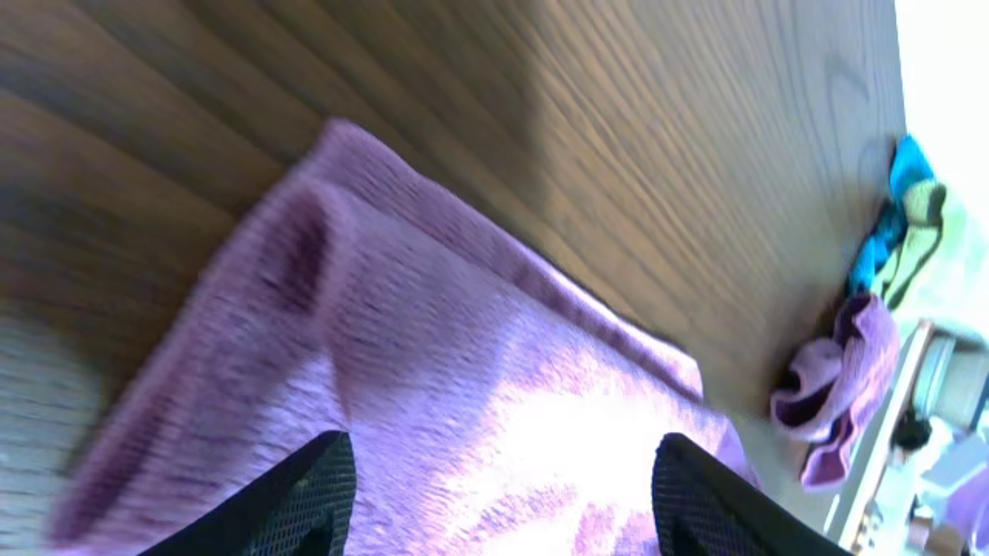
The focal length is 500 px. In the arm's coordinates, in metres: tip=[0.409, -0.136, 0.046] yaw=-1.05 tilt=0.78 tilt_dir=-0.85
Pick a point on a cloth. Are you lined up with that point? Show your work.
Cloth: at (379, 323)
Where the gripper would land if it went straight down: (363, 367)
Offset right in the picture ≈ 0.005 m
Offset up in the picture ≈ 0.011 m
Picture right, in the arm's axes = (cos(yaw), sin(yaw)) = (cos(-1.05), sin(-1.05)) = (0.498, -0.867)
Picture up, in the arm's axes = (-sin(yaw), cos(yaw)) = (0.867, 0.498)
Move = offset right × picture right + offset up × picture up = 0.005 × (0.498, -0.867) + 0.011 × (0.867, 0.498) = (0.012, 0.001) m
New position = tip + move = (0.409, -0.136) + (0.012, 0.001) = (0.421, -0.135) m
Length of the move = √(0.012² + 0.001²) = 0.012 m
Lined up (within 0.02 m)? 0.012 < 0.02, so yes
